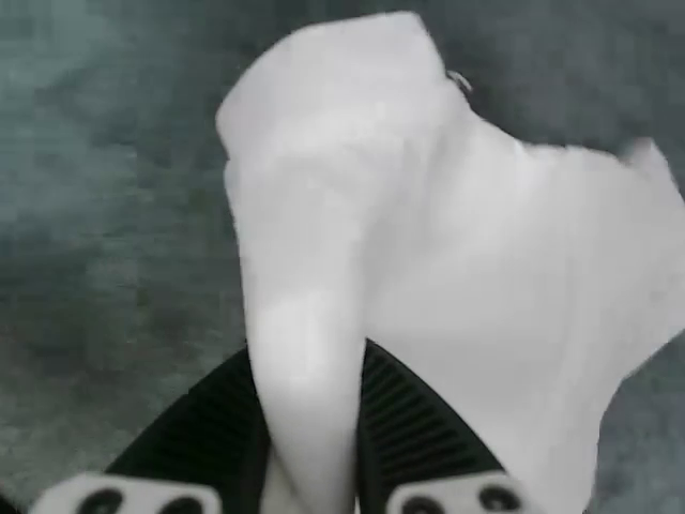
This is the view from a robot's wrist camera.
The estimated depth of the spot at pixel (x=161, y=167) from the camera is 18.1 cm.
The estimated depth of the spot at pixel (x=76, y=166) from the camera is 17.9 cm.
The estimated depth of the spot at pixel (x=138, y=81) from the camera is 17.1 cm.
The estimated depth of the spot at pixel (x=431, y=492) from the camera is 7.4 cm.
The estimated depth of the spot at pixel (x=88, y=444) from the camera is 22.2 cm.
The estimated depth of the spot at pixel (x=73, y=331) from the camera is 20.1 cm.
